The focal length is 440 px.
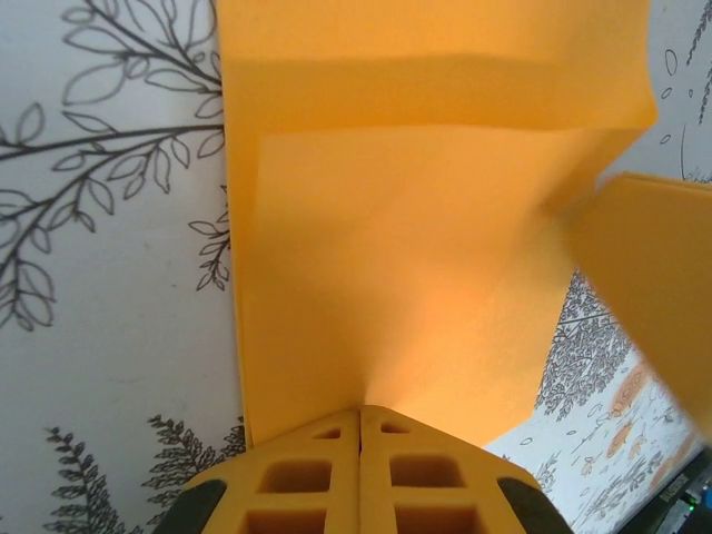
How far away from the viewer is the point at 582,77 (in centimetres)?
9.4

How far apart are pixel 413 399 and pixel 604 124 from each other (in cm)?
8.0

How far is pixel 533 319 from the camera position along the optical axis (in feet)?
0.394

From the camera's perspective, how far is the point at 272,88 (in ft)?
0.189

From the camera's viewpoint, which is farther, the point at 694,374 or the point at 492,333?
the point at 492,333

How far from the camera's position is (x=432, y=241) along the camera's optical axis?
85 millimetres

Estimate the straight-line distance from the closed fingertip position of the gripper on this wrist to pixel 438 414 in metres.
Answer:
0.027

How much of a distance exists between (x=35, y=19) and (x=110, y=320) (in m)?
0.035

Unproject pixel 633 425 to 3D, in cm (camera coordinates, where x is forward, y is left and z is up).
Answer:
(22.6, -14.7, -8.3)

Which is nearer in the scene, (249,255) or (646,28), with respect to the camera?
(249,255)

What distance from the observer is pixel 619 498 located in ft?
0.875

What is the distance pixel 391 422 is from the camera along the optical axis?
83mm

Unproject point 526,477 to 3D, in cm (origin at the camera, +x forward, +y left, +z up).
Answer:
(6.4, -2.6, -3.1)

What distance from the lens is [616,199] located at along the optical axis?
7.5 cm

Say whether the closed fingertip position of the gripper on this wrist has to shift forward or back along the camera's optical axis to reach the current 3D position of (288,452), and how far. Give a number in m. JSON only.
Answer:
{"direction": "back", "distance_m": 0.021}

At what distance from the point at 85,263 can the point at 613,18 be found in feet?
0.364

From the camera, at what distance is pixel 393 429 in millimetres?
82

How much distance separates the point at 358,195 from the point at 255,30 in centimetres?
2.8

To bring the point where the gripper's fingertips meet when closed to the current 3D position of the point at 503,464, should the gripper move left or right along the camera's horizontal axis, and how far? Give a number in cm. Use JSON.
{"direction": "right", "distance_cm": 2.1}

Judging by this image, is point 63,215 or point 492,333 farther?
point 492,333

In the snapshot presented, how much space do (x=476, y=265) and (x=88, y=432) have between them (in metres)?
0.077

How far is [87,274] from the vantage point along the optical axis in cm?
5.4

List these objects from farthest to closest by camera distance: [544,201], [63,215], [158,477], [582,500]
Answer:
1. [582,500]
2. [544,201]
3. [158,477]
4. [63,215]

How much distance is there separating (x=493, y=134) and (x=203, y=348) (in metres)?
0.064

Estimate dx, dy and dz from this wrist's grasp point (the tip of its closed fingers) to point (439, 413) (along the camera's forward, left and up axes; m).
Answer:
(0.018, -0.021, -0.002)

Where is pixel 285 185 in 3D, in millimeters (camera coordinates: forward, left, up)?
(63, 9, 12)

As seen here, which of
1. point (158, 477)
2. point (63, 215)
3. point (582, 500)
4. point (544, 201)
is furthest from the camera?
point (582, 500)
